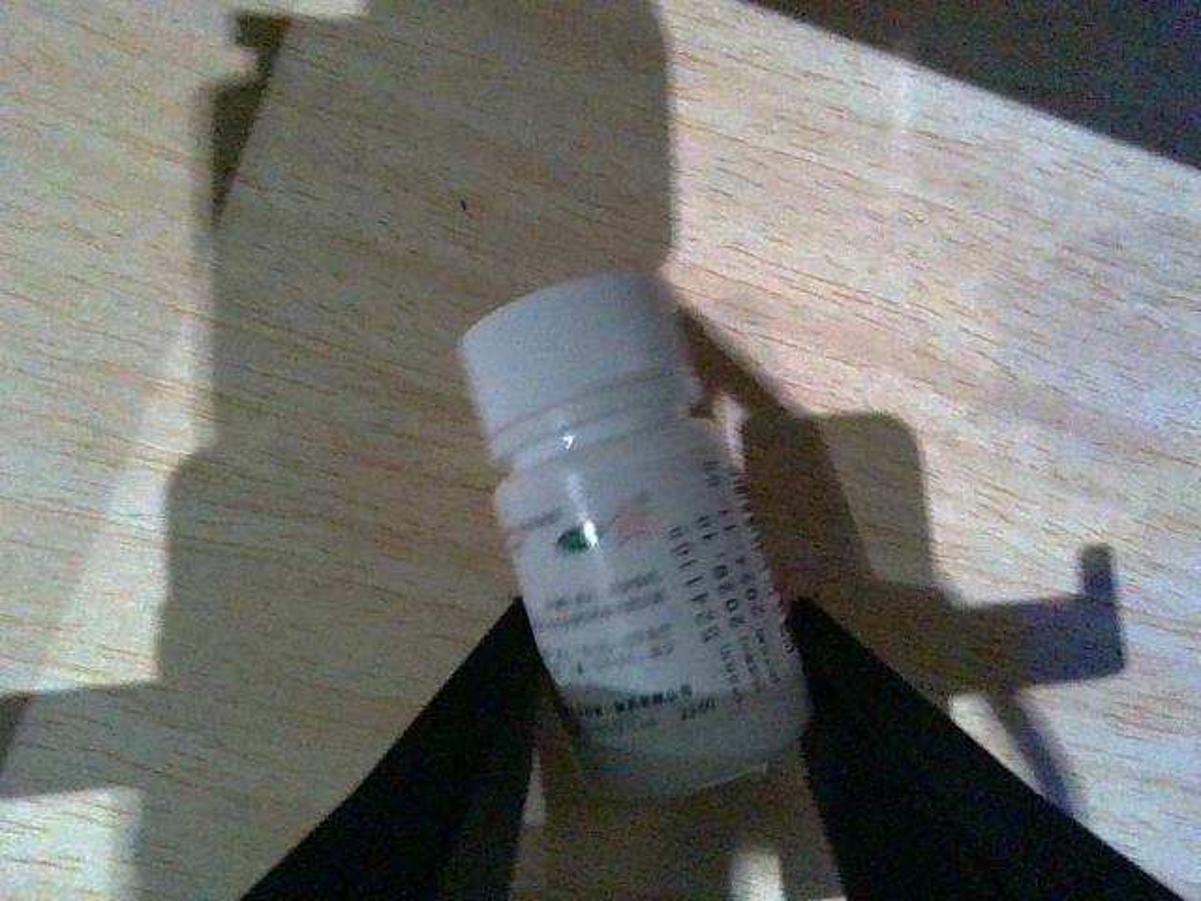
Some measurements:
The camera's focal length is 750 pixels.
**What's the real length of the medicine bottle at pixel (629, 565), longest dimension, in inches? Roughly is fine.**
2

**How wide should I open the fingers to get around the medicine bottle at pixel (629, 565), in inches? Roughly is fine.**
1

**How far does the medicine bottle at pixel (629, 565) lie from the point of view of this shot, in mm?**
80

